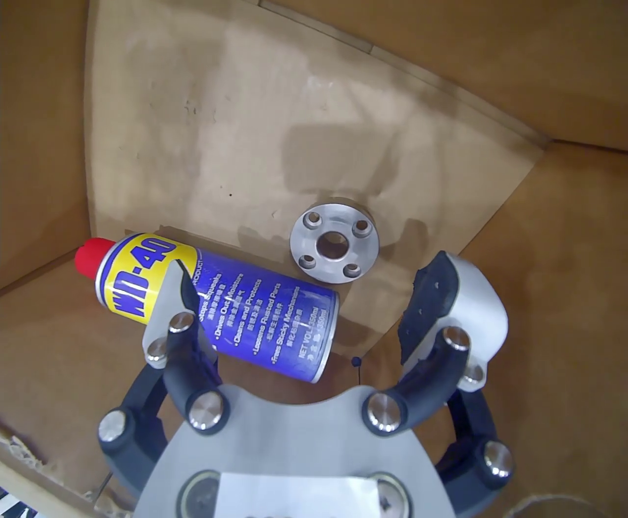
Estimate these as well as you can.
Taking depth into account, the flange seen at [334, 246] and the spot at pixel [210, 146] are 10.7cm apart.
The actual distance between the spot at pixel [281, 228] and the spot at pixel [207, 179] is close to 6.4cm.
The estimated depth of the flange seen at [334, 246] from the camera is 15.5cm.
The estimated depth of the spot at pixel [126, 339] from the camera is 16.4cm.
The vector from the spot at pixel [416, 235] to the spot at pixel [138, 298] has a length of 18.6cm.
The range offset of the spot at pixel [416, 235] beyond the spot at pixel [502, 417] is 7.1cm.
